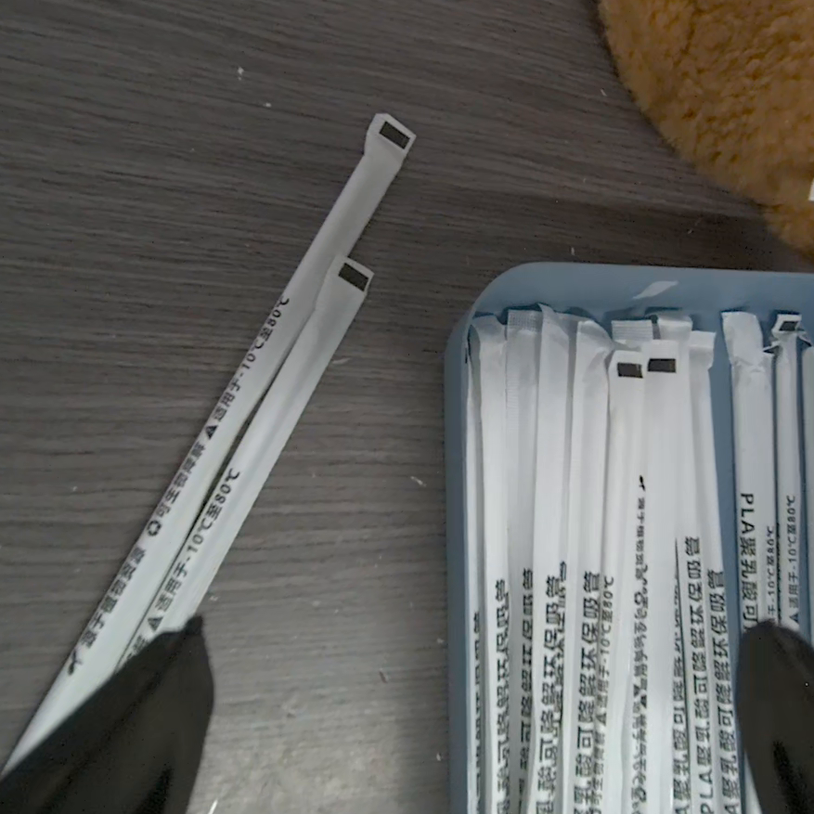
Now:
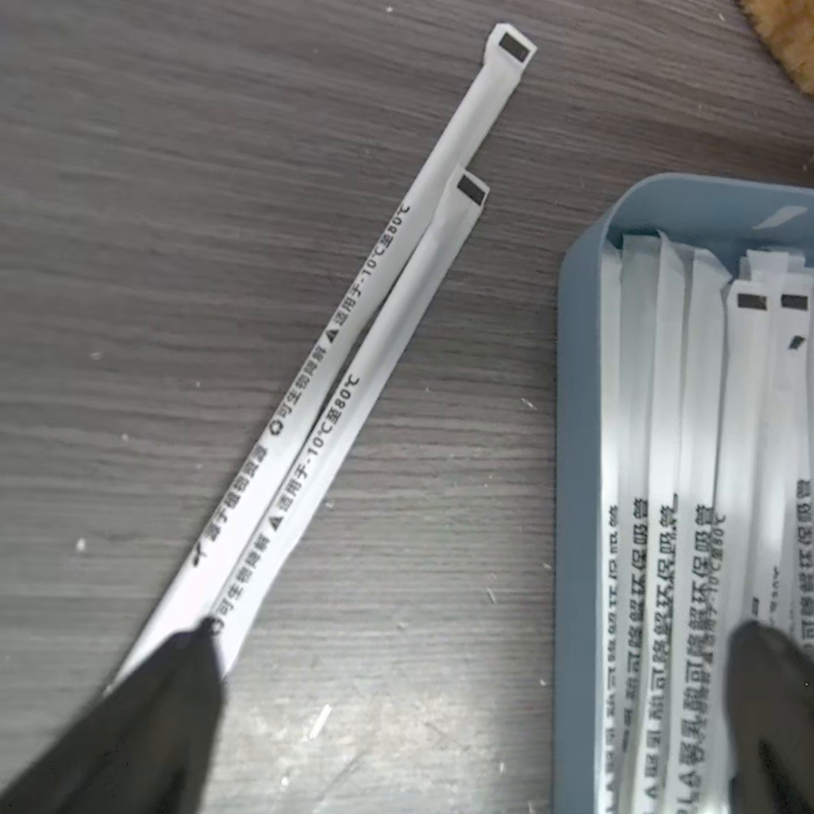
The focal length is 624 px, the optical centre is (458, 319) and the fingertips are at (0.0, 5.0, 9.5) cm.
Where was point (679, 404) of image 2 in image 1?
[565, 473]
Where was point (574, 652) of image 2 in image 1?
[463, 728]
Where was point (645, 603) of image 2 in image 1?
[533, 674]
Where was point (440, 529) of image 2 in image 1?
[329, 613]
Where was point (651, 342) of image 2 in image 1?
[534, 414]
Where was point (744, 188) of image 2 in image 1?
[613, 269]
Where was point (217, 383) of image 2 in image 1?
[94, 485]
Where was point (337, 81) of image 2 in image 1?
[215, 178]
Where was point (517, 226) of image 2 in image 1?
[402, 308]
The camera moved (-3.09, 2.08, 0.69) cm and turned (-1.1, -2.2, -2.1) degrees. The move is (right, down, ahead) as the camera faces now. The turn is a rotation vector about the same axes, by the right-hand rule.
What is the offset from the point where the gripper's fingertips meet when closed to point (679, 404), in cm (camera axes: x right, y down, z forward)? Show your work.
Match in image 1: (565, 473)
Lens distortion: small
With the camera's turn undone = (565, 473) rotated by (1.1, 2.2, 2.1) degrees = (584, 466)
Shift in x = 584 − 679 = -95 px
Pixels from centre = 584 − 458 = 126 px
Depth = (focal length × move right − pixels from centre × move ahead) ÷ shift = (624 × (-3.09) − 126 × 0.69) ÷ (-95) = (-1928.16 − 86.94) ÷ (-95) = -2015.1 ÷ (-95) = 21.2 cm
Right of the camera ≈ 7.5 cm
Down from the camera ≈ 2.7 cm
Offset = (right, down, depth) − fingertips = (7.5, 2.7, 21.2) − (0.0, 5.0, 9.5) = (7.5, -2.3, 11.7) cm
If I closed now, would that point be between the fingertips? no
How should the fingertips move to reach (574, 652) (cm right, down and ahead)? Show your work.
Match in image 1: (463, 728)
Lens distortion: small
With the camera's turn undone = (463, 728) rotated by (1.1, 2.2, 2.1) degrees = (472, 712)
Shift in x = 472 − 574 = -102 px
Pixels from centre = 472 − 458 = 14 px
Depth = (focal length × move right − pixels from centre × move ahead) ÷ shift = (624 × (-3.09) − 14 × 0.69) ÷ (-102) = (-1928.16 − 9.66) ÷ (-102) = -1937.82 ÷ (-102) = 19.0 cm
Right of the camera ≈ 3.5 cm
Down from the camera ≈ 9.5 cm
Offset = (right, down, depth) − fingertips = (3.5, 9.5, 19.0) − (0.0, 5.0, 9.5) = (3.5, 4.5, 9.5) cm
If I closed now, would that point be between the fingertips? no
